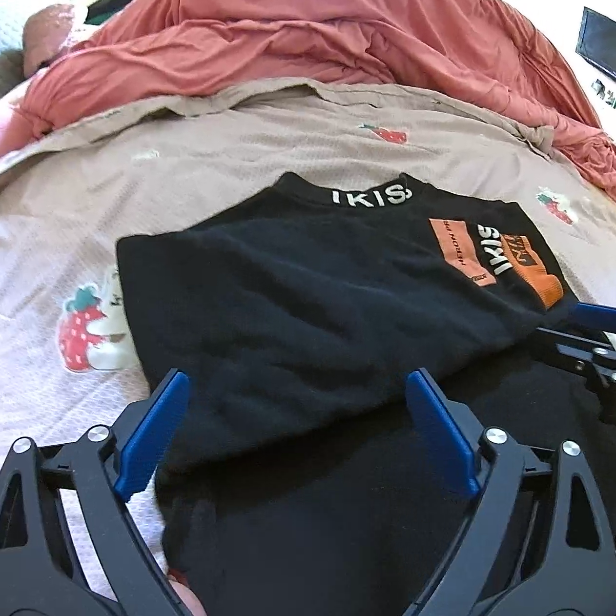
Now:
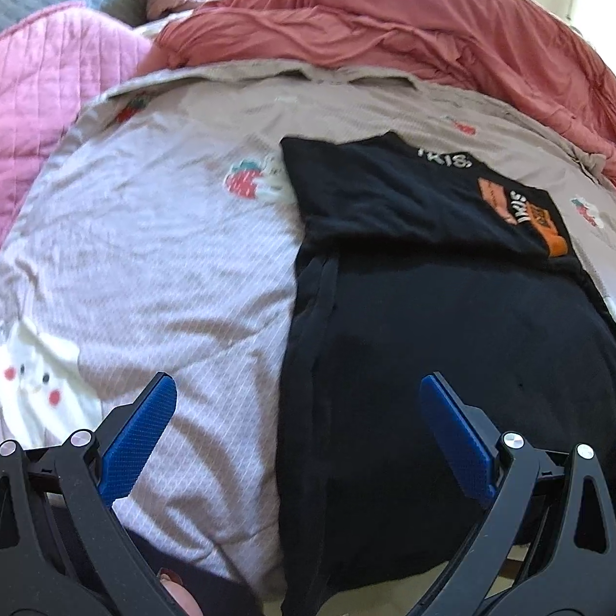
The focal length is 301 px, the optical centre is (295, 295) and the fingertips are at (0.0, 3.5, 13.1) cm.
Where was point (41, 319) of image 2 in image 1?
out of view
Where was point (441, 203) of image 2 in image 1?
[381, 310]
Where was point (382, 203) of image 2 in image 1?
[271, 359]
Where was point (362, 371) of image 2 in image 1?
out of view
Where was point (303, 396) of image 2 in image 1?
out of view
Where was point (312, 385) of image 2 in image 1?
out of view
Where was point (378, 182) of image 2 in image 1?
[263, 304]
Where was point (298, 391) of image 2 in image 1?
out of view
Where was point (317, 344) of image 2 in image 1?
out of view
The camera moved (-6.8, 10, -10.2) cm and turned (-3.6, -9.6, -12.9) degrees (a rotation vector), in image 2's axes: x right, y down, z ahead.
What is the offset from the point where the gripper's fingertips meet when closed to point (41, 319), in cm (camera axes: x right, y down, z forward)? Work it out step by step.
In image 1: out of view, so can't triangulate
Depth by eye ≈ 18.1 cm
Right of the camera ≈ -20.9 cm
Down from the camera ≈ 2.0 cm
From the fingertips = (right, down, depth) - fingertips = (-20.9, 2.0, 18.1) - (0.0, 3.5, 13.1) = (-20.9, -1.5, 5.0) cm
Is that point where the fingertips would close? no
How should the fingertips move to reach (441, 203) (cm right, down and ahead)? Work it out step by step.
In image 1: (381, 310)
Lens distortion: too large to triangulate
Depth by eye ≈ 25.2 cm
Right of the camera ≈ 13.9 cm
Down from the camera ≈ -8.7 cm
From the fingertips = (right, down, depth) - fingertips = (13.9, -8.7, 25.2) - (0.0, 3.5, 13.1) = (13.9, -12.2, 12.1) cm
Is that point where the fingertips would close? no
